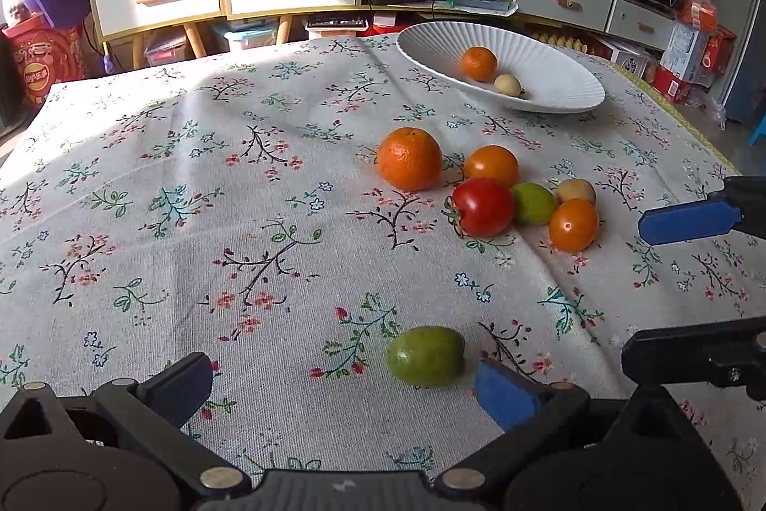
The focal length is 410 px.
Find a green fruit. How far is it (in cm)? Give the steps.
Location: (424, 355)
Opposite edges: (386, 356), (462, 356)
Size in the image = 462 - 386 = 76 px
True size ≈ 3.3 cm
Distance = focal length * true size / size in the image = 410 * 3.3 / 76 = 17.8 cm
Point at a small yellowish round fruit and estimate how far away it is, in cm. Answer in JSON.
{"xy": [571, 189], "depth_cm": 23.8}
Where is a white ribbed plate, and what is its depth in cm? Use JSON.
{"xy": [559, 84], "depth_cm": 35.3}
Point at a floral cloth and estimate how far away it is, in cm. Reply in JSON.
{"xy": [210, 206], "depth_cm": 24.6}
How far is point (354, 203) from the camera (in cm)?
25.3
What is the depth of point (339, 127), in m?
0.308
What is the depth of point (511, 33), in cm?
39.9
